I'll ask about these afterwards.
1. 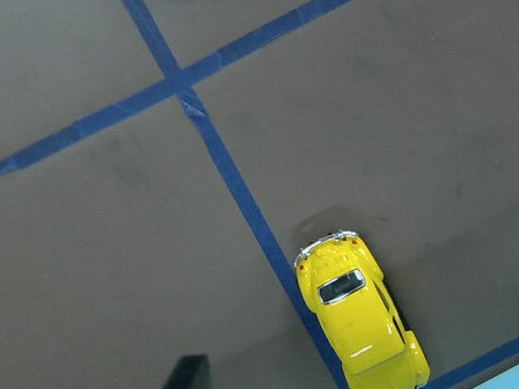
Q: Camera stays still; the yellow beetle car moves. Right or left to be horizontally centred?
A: left
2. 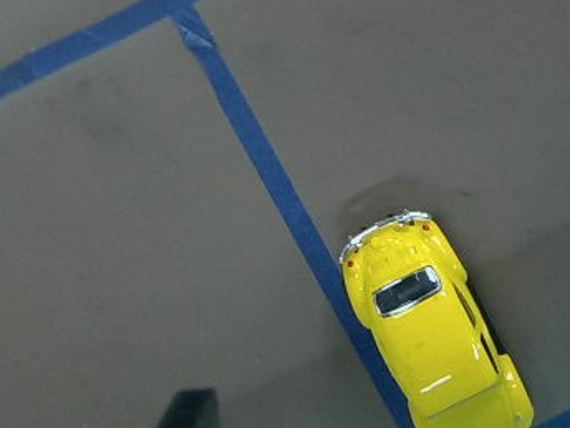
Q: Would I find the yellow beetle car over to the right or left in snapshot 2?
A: right
